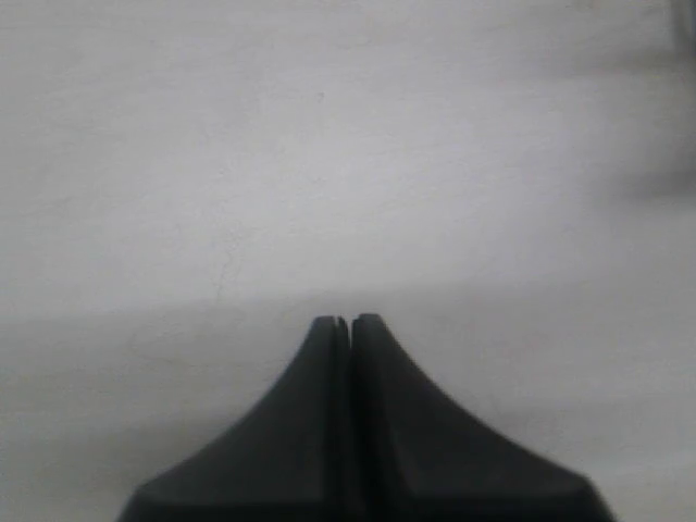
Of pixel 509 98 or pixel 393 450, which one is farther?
pixel 509 98

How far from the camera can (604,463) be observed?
0.25m

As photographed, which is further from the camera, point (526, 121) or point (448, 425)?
point (526, 121)

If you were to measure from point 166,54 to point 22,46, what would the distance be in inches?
2.69

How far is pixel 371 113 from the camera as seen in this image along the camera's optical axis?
0.857 feet

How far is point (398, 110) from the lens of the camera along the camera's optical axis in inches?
10.31

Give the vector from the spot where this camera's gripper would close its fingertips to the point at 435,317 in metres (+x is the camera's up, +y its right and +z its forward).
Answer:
(-0.006, 0.041, 0.136)

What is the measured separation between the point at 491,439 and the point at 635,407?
0.23 m

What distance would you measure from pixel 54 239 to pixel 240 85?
0.11 meters

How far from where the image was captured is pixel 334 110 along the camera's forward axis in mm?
261

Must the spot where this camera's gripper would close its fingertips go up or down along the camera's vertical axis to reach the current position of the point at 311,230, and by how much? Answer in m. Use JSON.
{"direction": "up", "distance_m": 0.035}

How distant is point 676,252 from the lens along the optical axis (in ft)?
0.86

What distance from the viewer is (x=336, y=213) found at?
25.7cm

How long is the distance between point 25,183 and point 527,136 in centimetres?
24.1

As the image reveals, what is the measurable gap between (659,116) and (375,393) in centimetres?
25.2

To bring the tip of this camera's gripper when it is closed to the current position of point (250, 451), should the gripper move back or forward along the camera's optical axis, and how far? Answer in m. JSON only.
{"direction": "back", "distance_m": 0.055}

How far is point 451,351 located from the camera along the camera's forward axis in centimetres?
25.4

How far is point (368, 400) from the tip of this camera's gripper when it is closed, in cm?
3.5

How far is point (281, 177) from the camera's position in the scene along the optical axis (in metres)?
0.26

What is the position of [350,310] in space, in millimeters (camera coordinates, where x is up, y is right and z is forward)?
(-35, 2, 254)

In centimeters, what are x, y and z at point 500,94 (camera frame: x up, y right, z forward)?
(7.0, 7.6, 26.5)

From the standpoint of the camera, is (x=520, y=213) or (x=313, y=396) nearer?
(x=313, y=396)

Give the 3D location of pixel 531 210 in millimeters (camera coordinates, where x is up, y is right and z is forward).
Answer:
(13, 90, 261)

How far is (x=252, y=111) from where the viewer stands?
10.21 inches

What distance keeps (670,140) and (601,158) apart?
0.117ft
